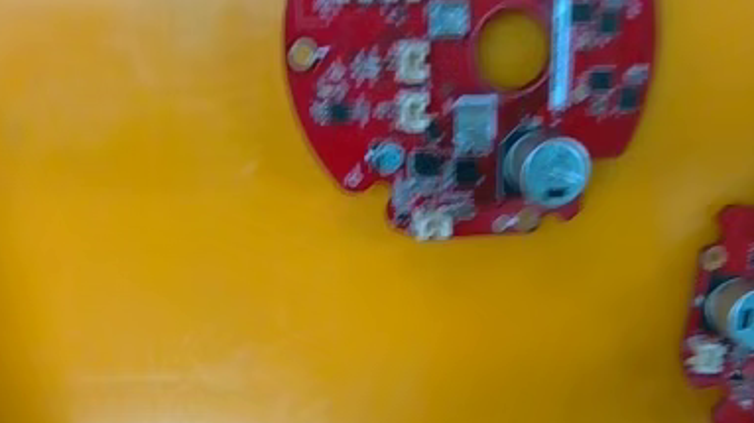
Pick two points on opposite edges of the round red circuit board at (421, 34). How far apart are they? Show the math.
Actual size ≈ 8.9 cm
Edges: (286, 25), (652, 51)
Size in pixels = √((652 − 286)² + (51 − 25)²) = 367 px
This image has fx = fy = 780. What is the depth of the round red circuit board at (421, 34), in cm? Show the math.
Distance = focal length × actual size ÷ size in pixels = 780 × 8.9 ÷ 367 = 18.9 cm
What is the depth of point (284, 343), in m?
0.22
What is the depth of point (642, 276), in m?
0.21
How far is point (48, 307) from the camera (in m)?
0.21
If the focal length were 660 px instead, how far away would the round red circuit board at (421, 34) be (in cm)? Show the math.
Distance = focal length × actual size ÷ size in pixels = 660 × 8.9 ÷ 367 = 16.0 cm
